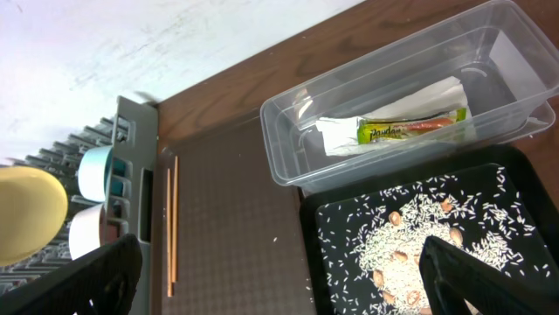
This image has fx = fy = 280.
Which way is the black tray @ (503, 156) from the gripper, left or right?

right

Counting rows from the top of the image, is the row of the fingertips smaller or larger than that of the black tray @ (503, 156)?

larger

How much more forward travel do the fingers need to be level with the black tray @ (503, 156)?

23.6 cm

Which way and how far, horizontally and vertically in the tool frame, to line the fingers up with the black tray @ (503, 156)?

right: 27.0 cm and down: 6.8 cm

